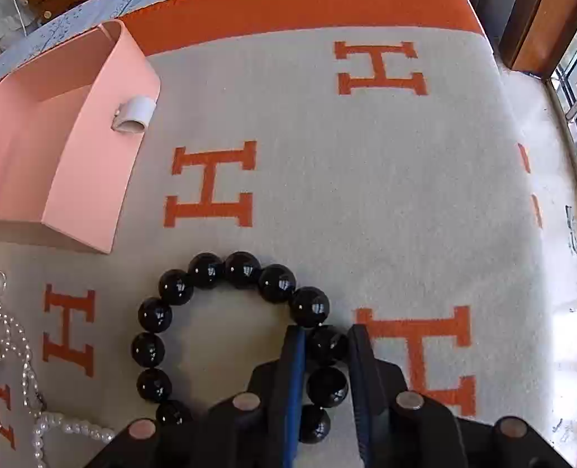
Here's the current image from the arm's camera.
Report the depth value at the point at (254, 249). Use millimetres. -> 145 mm
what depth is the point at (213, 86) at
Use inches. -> 7.2 in
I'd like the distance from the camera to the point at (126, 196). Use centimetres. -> 16.9 cm
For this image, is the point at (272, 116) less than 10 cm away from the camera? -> no
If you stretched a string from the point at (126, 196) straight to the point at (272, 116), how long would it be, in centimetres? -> 8.8 cm
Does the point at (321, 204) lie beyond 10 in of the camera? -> no
